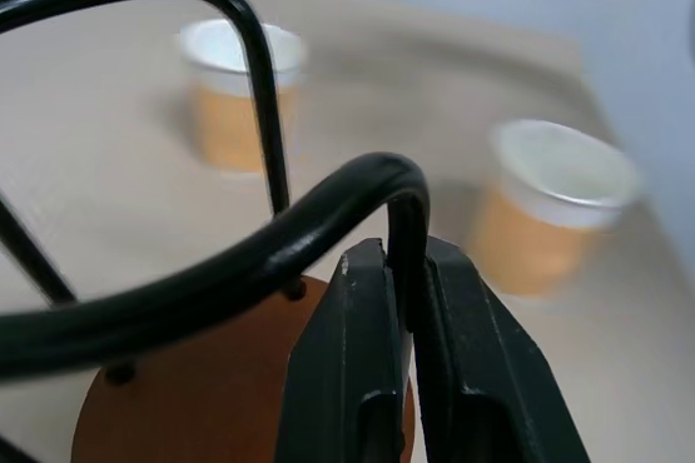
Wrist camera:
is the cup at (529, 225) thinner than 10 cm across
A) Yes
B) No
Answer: A) Yes
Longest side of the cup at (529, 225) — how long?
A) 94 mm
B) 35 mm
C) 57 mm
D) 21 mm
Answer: A) 94 mm
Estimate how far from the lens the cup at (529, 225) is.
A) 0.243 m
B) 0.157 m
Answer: A) 0.243 m
